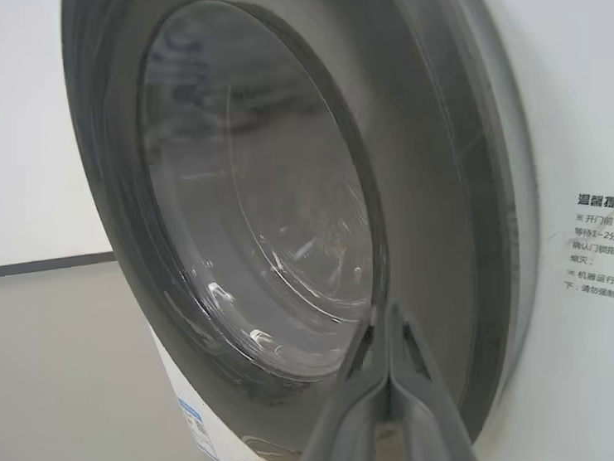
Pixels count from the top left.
Operator: For the log: distance between the spot at pixel <419, 33> and the spot at pixel <441, 288>? Measure in cm. Return JSON.
Robot: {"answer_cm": 9.2}
Operator: Which is farther out, the spot at pixel <432, 61> or the spot at pixel <509, 428>? Return JSON.
Robot: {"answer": "spot at pixel <509, 428>"}
Operator: how far away is the spot at pixel <592, 196> from the camera in this shot
Measure in cm. Return JSON.
Robot: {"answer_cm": 14.7}
Operator: Is the distance from the camera to the spot at pixel <99, 307> greater than the distance to the spot at pixel <548, 258>? Return JSON.
Robot: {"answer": true}
Operator: Am I right that the spot at pixel <419, 33> is closer to the camera than the spot at pixel <441, 288>, or not? Return JSON.
Robot: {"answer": true}
